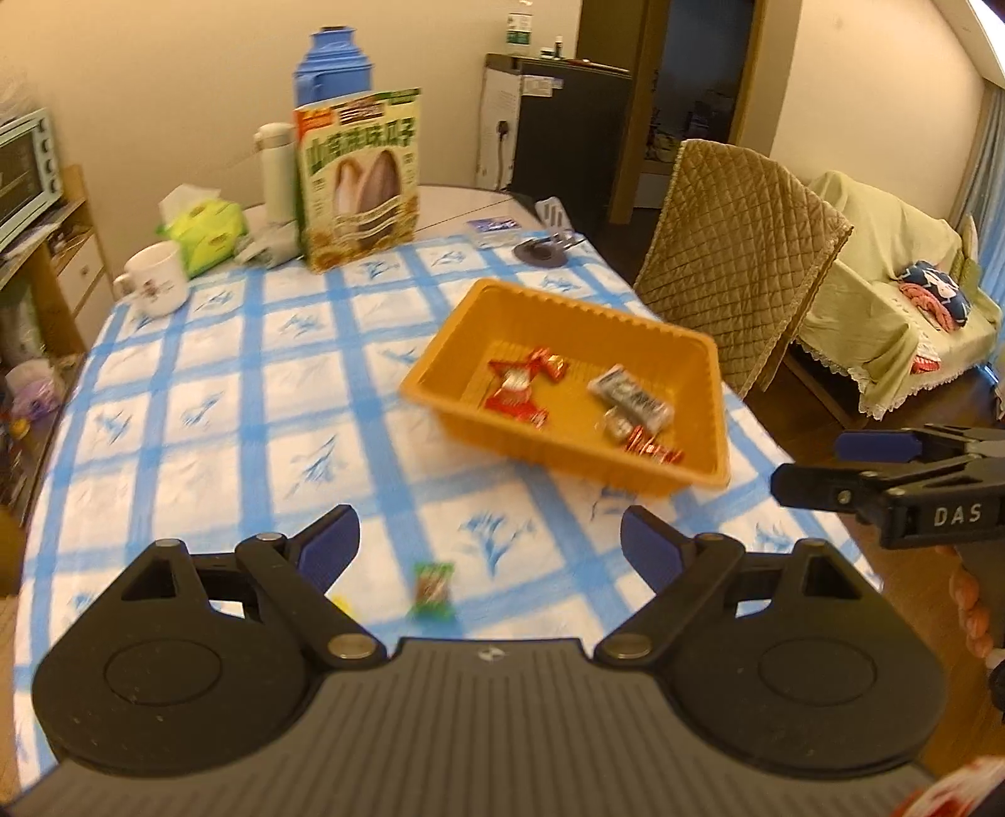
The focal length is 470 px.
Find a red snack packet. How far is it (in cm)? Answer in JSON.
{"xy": [640, 440], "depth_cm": 42.1}
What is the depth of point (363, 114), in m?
0.518
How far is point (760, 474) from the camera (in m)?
0.419
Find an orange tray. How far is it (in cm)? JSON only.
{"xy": [500, 318], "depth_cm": 52.1}
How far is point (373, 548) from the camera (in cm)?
33.6
